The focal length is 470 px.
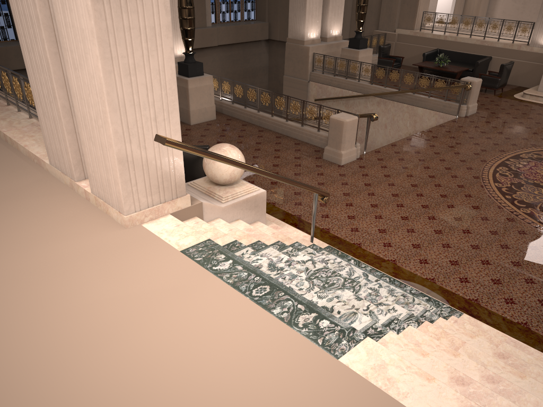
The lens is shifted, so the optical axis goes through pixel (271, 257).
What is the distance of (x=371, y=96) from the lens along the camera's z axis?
1286 centimetres

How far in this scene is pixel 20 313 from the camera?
3.39 m

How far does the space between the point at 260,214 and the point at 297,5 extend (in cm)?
1044

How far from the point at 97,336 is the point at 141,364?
447mm

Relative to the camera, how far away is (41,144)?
5978 millimetres

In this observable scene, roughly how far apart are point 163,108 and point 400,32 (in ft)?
49.2

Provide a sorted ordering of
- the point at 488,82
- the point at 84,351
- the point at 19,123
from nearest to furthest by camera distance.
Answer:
the point at 84,351
the point at 19,123
the point at 488,82

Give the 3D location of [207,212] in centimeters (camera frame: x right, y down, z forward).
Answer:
(-70, -49, 509)

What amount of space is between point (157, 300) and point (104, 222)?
4.68ft

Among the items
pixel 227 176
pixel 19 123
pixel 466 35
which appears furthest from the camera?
pixel 466 35

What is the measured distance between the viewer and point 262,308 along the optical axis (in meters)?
3.49

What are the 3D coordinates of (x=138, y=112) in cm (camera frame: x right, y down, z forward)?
(-116, -126, 407)

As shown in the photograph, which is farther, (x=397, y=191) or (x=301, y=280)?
(x=397, y=191)

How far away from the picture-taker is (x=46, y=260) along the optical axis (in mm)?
3962

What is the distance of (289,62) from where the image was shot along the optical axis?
14.5 meters

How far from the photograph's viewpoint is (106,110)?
3.89 metres

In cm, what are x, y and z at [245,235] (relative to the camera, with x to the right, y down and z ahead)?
(-28, -23, 492)

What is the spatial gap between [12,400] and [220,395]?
1209mm

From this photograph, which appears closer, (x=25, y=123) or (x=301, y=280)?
(x=301, y=280)

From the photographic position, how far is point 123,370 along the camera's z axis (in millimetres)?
2947

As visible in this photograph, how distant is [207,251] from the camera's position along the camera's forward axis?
4144 millimetres

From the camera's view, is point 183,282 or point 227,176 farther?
point 227,176

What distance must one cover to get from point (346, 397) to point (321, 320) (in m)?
0.70
